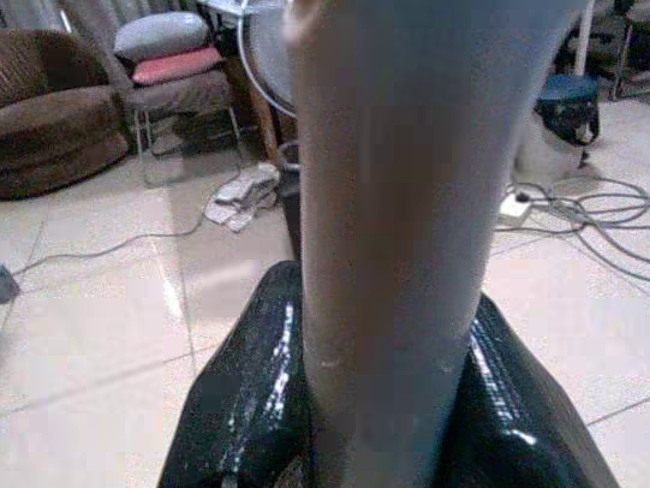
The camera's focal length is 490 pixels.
the broom handle at (397, 191) compared to point (216, 359), nearer	the broom handle at (397, 191)
depth gap point (237, 215) vs point (305, 366)	151.8 centimetres
point (529, 196) depth value	138.2 centimetres
point (24, 422) distance to camera	101.3 centimetres
3D dist the broom handle at (397, 191) to point (237, 215)	155.5 centimetres
point (637, 292) camera range	107.2 centimetres
depth to point (489, 405)	5.8 centimetres
